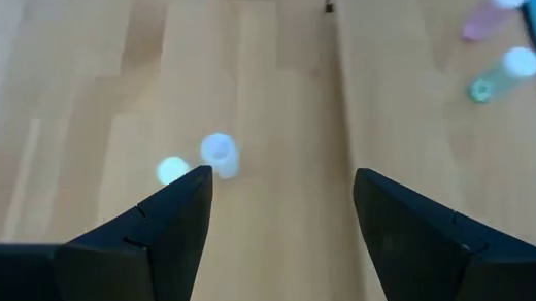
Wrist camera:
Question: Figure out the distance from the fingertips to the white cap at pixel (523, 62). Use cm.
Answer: 27.0cm, roughly.

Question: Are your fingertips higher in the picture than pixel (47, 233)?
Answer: Yes.

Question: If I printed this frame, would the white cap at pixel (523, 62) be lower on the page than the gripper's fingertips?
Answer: No.

